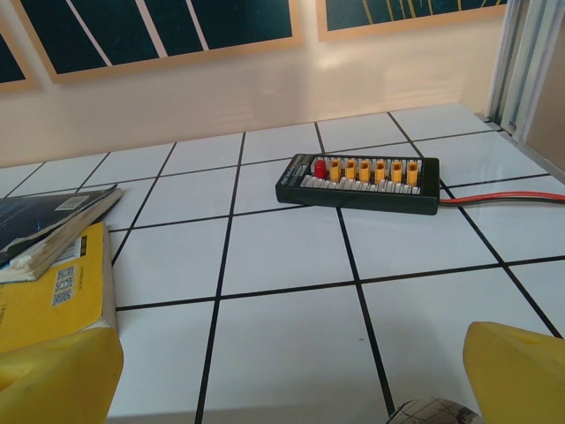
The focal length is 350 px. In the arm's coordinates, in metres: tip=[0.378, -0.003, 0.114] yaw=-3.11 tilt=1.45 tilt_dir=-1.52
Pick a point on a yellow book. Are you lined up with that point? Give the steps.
Yellow book: pixel (69, 300)
Spot straight below the gripper: below the picture
Error right in the picture: about -0.167 m
Error up in the picture: about 0.112 m
Picture right, in the arm's axes = (cos(yaw), sin(yaw)) = (cos(-3.11), sin(-3.11)) = (-1.000, -0.032)
Picture up, in the arm's axes = (-sin(yaw), cos(yaw)) = (0.032, -1.000)
Move = error right * picture right + error up * picture up = -0.167 * (-1.000, -0.032) + 0.112 * (0.032, -1.000) = (0.171, -0.107) m
Goal = tip + move = (0.378, -0.003) + (0.171, -0.107) = (0.549, -0.110) m
Length of the move = sqrt(0.171^2 + (-0.107)^2) = 0.202 m
Lined up (within 0.02 m)? 0.202 >= 0.02, so no
